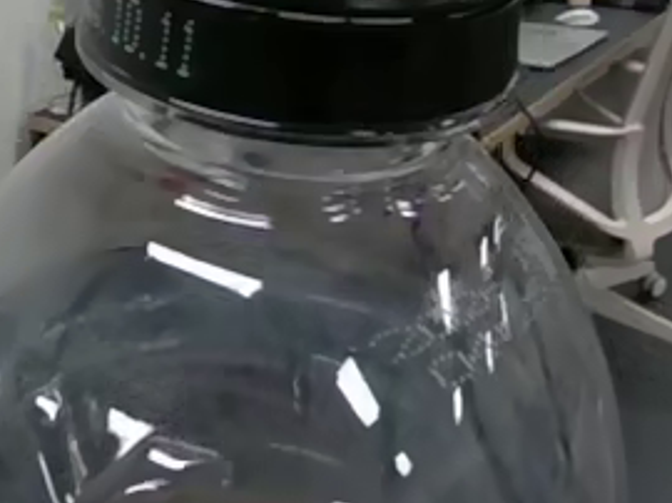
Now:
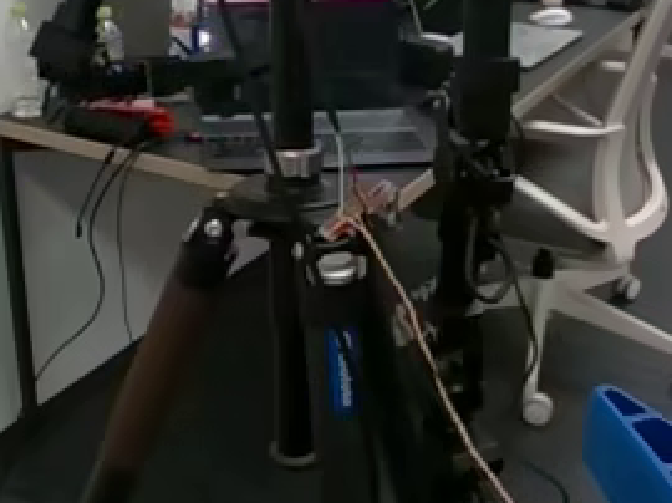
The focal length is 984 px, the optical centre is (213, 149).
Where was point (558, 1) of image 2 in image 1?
[586, 2]
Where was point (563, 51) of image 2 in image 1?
[586, 51]
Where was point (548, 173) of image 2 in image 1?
[570, 171]
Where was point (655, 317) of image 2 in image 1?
out of view
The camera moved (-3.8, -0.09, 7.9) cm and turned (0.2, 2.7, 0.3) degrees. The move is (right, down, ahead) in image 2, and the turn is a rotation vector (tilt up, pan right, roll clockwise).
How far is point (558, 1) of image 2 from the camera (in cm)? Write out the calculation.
Match in image 1: (586, 2)
Lens distortion: small
Corrected for the turn = (586, 2) rotated by (-0.2, -2.7, -0.3) degrees = (533, 6)
Disparity in x = 533 - 558 = -25 px
Pixels from centre = 533 - 213 = 320 px
Depth = (focal length * move right - pixels from centre * move ahead) / disparity = (984 * (-3.8) - 320 * 7.9) / (-25) = (-3739.2 - 2528) / (-25) = -6267.2 / (-25) = 250.7 cm
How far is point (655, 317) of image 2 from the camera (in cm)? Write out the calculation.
Match in image 1: out of view, so can't triangulate
Estimated depth ~ 241.9 cm
